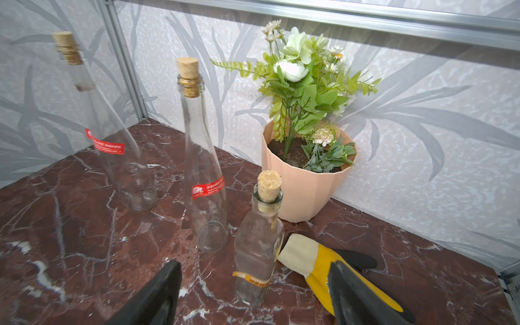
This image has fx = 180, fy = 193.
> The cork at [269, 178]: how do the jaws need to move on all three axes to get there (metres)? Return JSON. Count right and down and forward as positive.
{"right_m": 0.013, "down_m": -0.002, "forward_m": 0.081}
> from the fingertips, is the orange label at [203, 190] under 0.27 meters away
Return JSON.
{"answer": true}
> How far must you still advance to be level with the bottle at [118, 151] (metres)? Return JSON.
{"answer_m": 0.248}
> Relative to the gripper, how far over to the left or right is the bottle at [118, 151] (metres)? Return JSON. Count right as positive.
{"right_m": -0.255}
